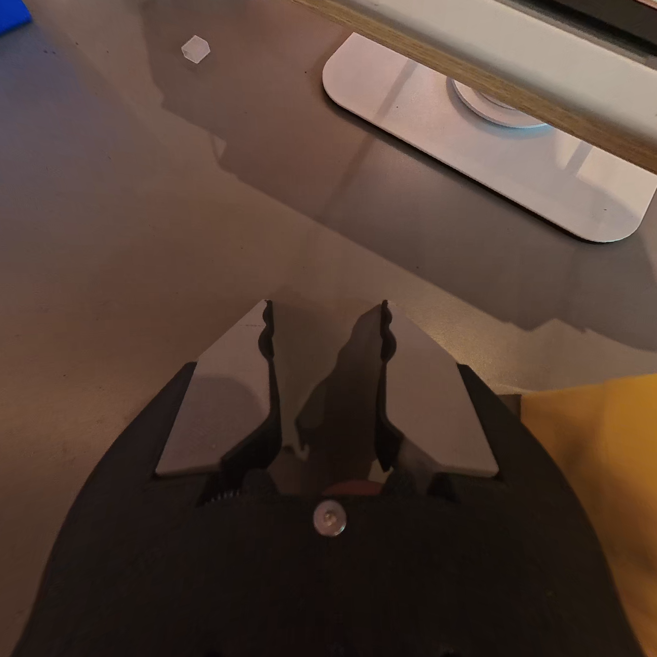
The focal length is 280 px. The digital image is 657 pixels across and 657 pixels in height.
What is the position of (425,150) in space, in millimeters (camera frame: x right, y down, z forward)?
(62, -114, 177)

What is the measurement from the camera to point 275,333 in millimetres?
151

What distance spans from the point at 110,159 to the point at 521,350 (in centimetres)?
27.2

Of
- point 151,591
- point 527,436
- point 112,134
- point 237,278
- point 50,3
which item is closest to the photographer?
point 151,591

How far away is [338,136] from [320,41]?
0.282ft

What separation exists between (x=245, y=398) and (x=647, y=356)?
0.214 metres

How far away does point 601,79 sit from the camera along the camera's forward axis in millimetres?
75

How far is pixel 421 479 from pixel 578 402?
3.34 inches

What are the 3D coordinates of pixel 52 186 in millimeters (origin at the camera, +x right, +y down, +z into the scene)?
(-168, -87, 168)

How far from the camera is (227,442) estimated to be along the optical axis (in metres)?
0.067

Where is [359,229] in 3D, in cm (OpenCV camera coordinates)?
(1.9, -6.0, 16.7)

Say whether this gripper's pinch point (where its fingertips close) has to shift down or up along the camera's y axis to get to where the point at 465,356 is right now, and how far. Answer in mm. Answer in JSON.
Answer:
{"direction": "down", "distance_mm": 30}

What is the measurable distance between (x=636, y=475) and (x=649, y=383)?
0.089 feet

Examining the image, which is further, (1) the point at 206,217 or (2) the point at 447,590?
(1) the point at 206,217

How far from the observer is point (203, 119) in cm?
18.3

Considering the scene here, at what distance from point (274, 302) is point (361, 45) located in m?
0.200

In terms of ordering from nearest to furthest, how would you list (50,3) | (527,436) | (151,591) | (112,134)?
(151,591), (527,436), (112,134), (50,3)

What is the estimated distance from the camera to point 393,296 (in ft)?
0.517

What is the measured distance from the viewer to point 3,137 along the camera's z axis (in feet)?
0.573

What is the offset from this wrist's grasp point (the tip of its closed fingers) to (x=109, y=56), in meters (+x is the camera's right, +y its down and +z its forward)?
(-0.153, -0.175, 0.040)

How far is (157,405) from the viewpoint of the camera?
76 millimetres

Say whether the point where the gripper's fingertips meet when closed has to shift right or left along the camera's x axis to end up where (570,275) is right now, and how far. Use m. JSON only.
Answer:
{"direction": "right", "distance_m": 0.144}

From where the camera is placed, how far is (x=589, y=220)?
16.7 centimetres

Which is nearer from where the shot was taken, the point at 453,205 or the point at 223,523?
the point at 223,523

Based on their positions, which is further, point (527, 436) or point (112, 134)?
point (112, 134)

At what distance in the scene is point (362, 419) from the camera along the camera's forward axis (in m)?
0.141

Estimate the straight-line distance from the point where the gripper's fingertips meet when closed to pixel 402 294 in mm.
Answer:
43
